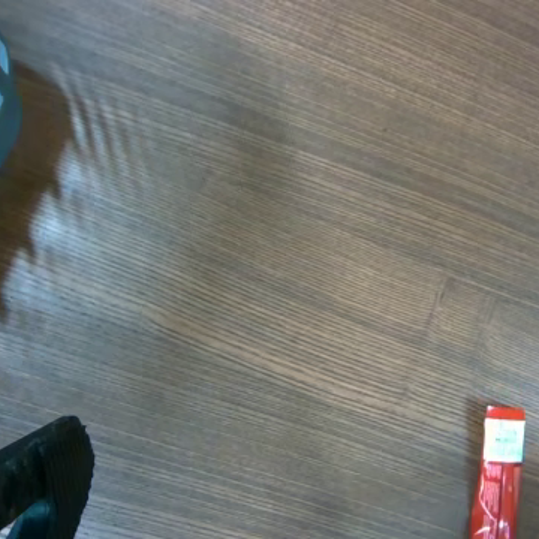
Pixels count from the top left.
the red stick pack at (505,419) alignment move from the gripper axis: Right by 10.8 cm, down by 14.9 cm
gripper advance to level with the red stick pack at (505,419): 16.4 cm
